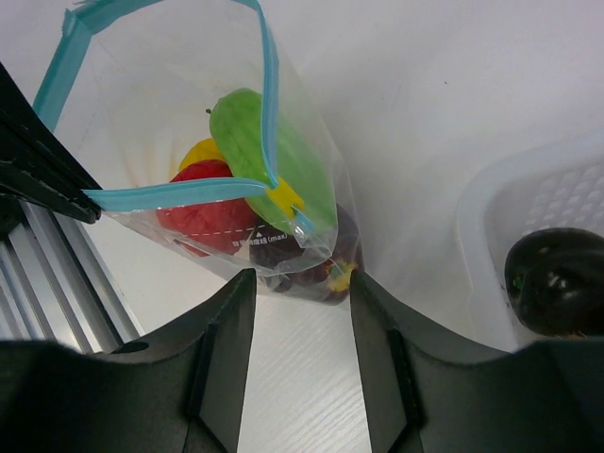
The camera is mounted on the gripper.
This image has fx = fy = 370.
- How should I move, left or right, to get my gripper in line with the green toy fruit seen at (236, 113)?
= left
- need to line the fingers up with the white perforated basket seen at (548, 186), which way, left or right?
= right
